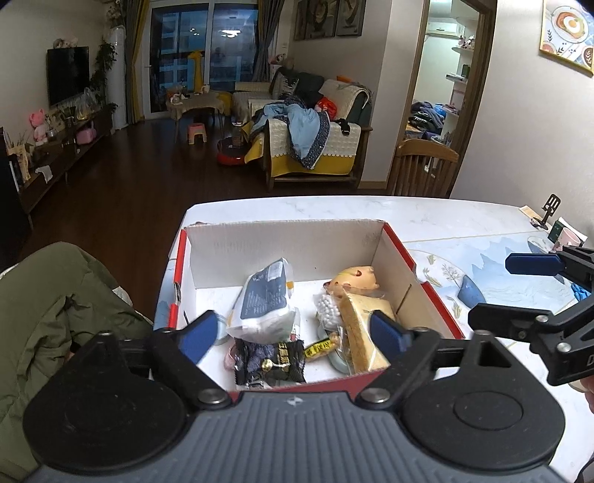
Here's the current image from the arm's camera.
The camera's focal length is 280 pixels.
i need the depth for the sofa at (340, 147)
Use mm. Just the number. 1953
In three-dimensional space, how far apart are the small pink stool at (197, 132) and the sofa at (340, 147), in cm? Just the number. 189.3
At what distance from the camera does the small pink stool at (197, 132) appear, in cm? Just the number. 294.4
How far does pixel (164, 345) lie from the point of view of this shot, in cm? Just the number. 8.2
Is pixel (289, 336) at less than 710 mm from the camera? yes
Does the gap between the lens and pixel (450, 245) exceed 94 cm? no
